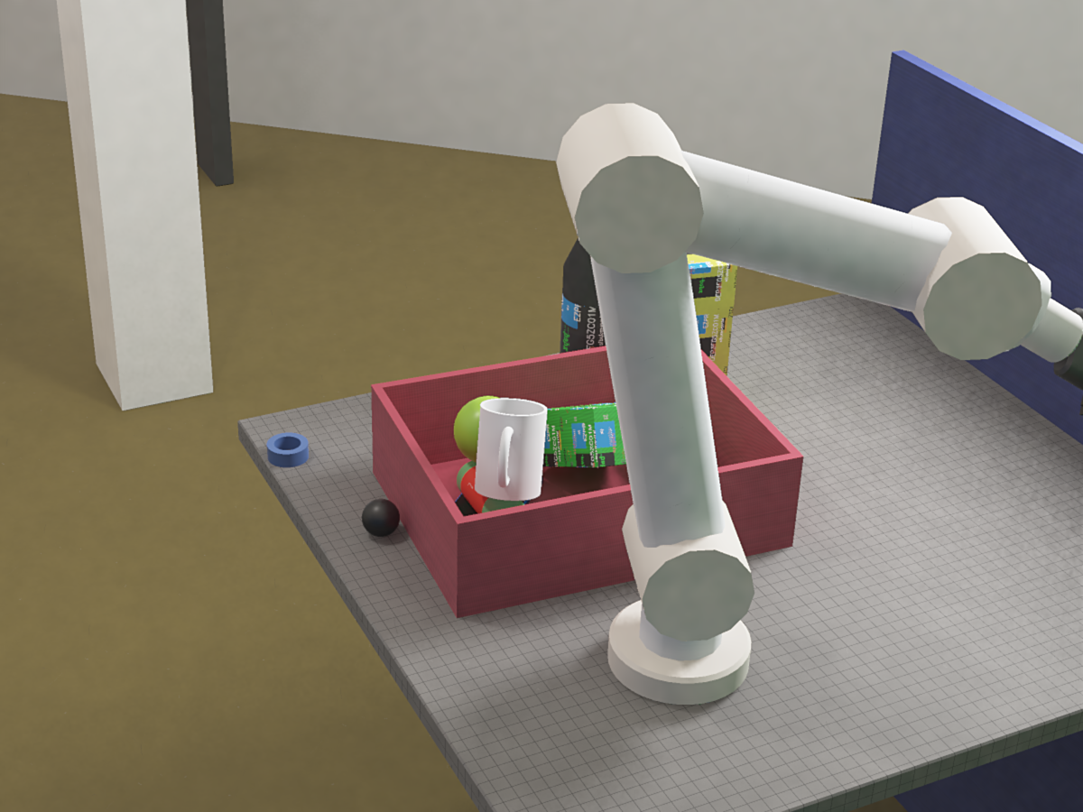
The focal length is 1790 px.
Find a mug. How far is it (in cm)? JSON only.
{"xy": [510, 449], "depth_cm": 191.4}
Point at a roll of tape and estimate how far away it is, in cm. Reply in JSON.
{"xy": [287, 449], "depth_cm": 215.8}
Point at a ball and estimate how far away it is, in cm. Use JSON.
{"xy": [380, 517], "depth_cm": 197.9}
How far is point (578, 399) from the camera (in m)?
2.17
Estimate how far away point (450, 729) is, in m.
1.73
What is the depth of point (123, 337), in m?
3.64
